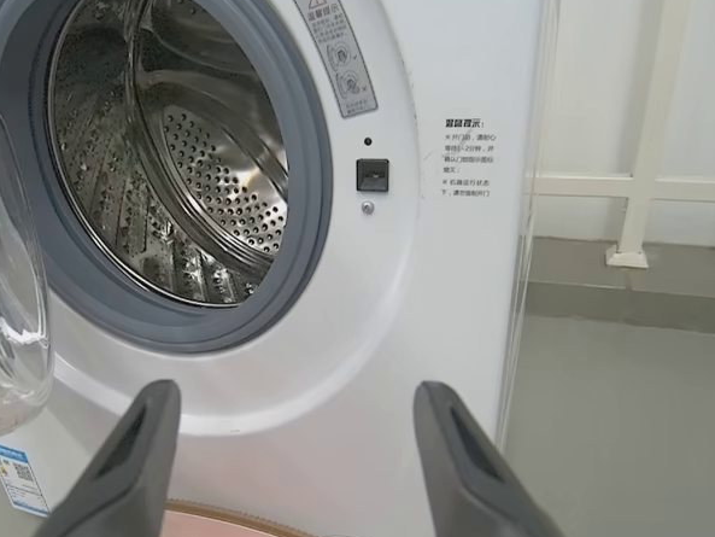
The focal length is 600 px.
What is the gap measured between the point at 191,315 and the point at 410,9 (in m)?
0.32

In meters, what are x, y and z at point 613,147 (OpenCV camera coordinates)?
(0.520, -0.243, 1.341)

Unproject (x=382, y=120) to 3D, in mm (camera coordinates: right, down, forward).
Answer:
(14, -97, 416)

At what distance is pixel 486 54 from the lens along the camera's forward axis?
36.8 cm

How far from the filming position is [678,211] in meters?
1.40

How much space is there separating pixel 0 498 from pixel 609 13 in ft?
4.51

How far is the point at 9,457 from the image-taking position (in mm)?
671

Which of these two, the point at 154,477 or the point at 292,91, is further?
the point at 292,91

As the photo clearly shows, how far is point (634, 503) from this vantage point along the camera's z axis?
0.78 meters

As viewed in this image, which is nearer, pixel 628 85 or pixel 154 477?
pixel 154 477

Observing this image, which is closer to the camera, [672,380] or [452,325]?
[452,325]

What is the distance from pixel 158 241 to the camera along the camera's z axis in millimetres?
850

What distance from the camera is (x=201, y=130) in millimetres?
873

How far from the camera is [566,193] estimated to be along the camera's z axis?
133.2 cm

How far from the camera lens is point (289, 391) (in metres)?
0.52

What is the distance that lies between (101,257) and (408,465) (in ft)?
1.28

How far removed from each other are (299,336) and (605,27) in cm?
107.3

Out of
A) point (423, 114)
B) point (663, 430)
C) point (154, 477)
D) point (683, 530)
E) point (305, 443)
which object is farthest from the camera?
point (663, 430)

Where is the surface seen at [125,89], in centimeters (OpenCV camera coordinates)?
(-33.3, -25.6, 84.8)

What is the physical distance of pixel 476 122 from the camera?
38.2 cm

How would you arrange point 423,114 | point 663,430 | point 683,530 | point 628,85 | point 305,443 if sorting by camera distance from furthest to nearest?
point 628,85, point 663,430, point 683,530, point 305,443, point 423,114

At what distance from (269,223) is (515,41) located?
0.56 m

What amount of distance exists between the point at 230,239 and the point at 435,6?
0.60 metres
